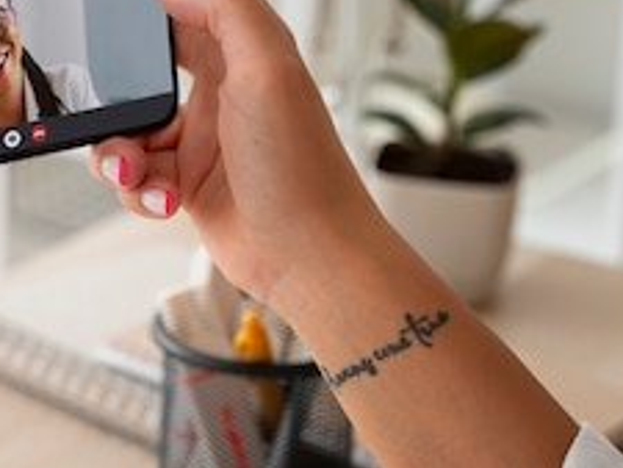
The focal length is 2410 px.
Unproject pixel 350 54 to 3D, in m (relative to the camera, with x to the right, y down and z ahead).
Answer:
(0.03, -0.13, 1.71)

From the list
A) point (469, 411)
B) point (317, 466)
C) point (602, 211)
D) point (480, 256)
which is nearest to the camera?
point (469, 411)

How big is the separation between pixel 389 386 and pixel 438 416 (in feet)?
0.09

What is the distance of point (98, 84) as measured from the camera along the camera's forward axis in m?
1.18

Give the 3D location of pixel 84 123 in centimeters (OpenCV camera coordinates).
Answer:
(-11, -5, 118)

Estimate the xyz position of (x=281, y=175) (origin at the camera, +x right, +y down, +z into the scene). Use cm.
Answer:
(-1, -3, 114)

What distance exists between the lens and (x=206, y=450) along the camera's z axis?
1266 mm

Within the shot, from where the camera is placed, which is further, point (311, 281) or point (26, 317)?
point (26, 317)

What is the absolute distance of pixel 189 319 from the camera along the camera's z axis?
1.30 metres

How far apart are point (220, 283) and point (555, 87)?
1.59m

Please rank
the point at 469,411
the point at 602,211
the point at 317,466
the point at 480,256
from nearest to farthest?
the point at 469,411 < the point at 317,466 < the point at 480,256 < the point at 602,211

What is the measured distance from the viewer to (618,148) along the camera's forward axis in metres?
2.61

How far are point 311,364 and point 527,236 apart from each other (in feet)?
4.08

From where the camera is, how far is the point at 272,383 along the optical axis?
127 centimetres

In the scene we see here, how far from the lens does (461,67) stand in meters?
1.59

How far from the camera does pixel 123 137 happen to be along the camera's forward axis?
1.21 meters

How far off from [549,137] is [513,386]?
1.64 meters

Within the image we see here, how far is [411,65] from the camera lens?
2713 millimetres

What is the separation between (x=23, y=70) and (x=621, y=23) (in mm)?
1740

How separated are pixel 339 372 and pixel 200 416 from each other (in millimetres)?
171

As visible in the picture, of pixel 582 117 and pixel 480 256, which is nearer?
pixel 480 256

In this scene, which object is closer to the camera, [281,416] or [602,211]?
[281,416]

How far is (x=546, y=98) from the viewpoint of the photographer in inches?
113
